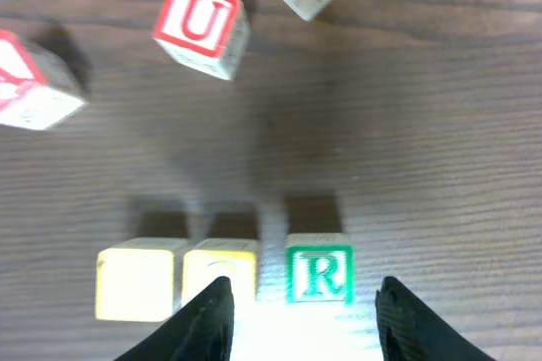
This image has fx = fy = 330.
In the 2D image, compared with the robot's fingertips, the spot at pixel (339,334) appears lower.
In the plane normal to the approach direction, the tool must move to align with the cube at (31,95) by 11.7 cm left and 4.4 cm up.
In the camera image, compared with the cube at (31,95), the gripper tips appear lower.
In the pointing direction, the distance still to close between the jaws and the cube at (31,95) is 7.1 cm.
